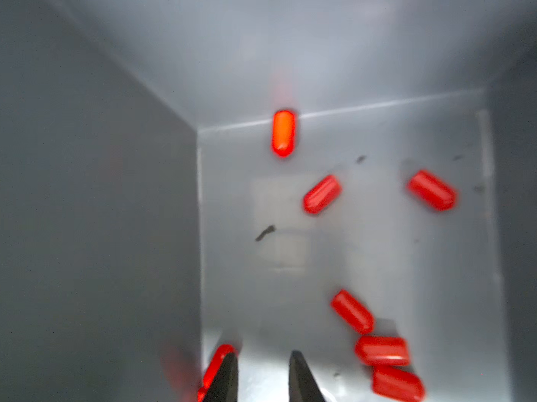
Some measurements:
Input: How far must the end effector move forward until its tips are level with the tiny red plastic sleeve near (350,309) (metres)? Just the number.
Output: 0.022
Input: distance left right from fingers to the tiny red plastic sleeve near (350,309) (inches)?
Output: 1.4 to the right
